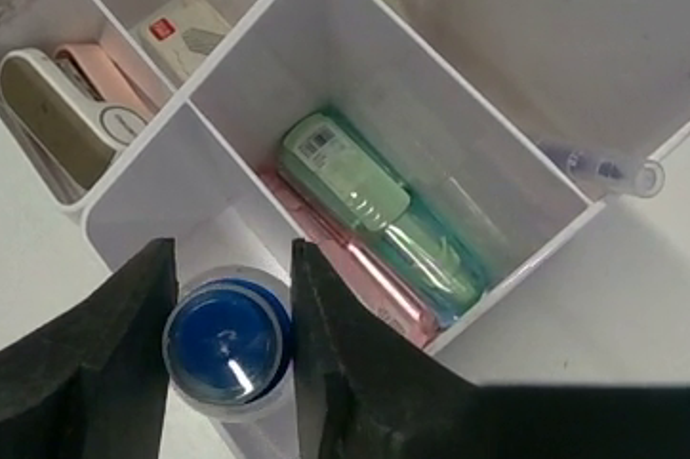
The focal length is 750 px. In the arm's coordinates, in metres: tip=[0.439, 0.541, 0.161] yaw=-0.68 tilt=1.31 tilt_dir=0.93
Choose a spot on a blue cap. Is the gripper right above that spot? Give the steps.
Blue cap: at (229, 330)
Where the gripper would land: (290, 372)
Gap right in the picture ≈ 0.003 m
Gap up in the picture ≈ -0.018 m (as if seen from straight overhead; perspective puts the point's pixel above the landing spot)
Picture right, in the arm's axes = (cos(yaw), sin(yaw)) = (cos(-0.68), sin(-0.68)) = (0.778, -0.629)
Picture up, in the arm's axes = (-sin(yaw), cos(yaw)) = (0.629, 0.778)
Move = gap right × picture right + gap up × picture up = 0.003 × (0.778, -0.629) + (-0.018) × (0.629, 0.778) = (-0.009, -0.016) m
Goal = tip + move = (0.439, 0.541) + (-0.009, -0.016) = (0.430, 0.525) m
Distance to move = √((-0.009)² + (-0.016)²) = 0.018 m
Lined up (within 0.02 m)? 0.018 < 0.02, so yes
